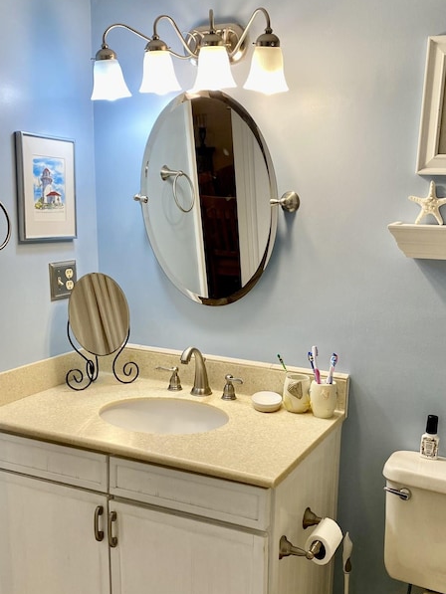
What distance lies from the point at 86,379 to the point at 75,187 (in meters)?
0.67

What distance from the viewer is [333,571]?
2.14 m

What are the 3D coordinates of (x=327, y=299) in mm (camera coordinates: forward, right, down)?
(2041, 324, 10)

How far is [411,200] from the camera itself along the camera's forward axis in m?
1.87

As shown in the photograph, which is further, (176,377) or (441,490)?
(176,377)

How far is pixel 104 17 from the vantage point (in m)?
2.30

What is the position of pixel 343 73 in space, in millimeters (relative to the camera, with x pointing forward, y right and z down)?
(1943, 351, -645)

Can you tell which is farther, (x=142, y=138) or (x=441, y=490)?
(x=142, y=138)

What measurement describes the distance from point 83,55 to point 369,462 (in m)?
1.65

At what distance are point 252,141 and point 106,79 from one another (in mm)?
487

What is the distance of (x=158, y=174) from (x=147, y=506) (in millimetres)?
1095

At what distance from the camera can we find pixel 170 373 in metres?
2.34

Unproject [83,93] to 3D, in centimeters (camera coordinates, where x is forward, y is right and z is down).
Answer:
(232, -47, -69)

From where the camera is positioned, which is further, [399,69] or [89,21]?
[89,21]

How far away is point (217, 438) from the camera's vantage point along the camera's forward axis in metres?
1.81

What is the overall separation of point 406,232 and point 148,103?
0.99 meters

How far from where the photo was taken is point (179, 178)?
2.21 metres

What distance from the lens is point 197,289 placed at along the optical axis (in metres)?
2.25

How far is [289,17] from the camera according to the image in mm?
1999

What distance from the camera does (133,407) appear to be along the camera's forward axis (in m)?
2.19

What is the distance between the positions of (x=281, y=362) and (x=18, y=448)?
33.2 inches
